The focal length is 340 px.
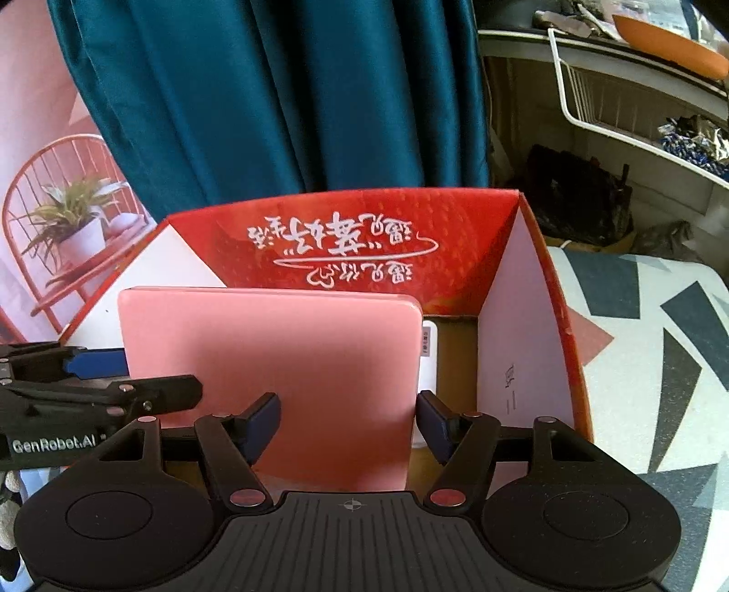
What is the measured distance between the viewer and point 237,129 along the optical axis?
321 millimetres

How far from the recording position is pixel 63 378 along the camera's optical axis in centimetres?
14.8

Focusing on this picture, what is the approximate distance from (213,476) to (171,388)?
0.327 ft

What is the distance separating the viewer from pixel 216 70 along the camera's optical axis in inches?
10.18

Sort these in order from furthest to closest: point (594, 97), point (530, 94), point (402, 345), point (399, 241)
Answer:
point (530, 94) → point (594, 97) → point (399, 241) → point (402, 345)

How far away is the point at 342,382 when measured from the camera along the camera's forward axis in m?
0.14

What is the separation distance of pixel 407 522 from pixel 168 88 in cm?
41.6

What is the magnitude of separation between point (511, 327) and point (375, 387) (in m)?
0.10

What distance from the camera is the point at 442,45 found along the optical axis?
26.3cm

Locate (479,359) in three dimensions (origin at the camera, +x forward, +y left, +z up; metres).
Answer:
(0.239, -0.096, -0.030)

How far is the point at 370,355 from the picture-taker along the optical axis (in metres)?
0.13

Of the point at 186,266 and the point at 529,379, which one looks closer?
the point at 529,379

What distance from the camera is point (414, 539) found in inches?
1.81

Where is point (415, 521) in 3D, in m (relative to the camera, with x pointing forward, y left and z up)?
(0.050, -0.011, -0.035)

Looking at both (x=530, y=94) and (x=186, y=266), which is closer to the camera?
(x=186, y=266)

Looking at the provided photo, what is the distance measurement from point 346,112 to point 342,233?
16.3cm

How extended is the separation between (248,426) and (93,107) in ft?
1.46

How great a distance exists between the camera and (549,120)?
1.959 feet

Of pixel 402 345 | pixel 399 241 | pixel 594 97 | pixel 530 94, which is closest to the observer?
pixel 402 345

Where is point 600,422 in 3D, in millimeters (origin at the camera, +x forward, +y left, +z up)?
(194, -187, -77)

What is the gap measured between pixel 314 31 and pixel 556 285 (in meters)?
0.31

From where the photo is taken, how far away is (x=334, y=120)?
0.32m

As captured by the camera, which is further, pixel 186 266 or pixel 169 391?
pixel 186 266
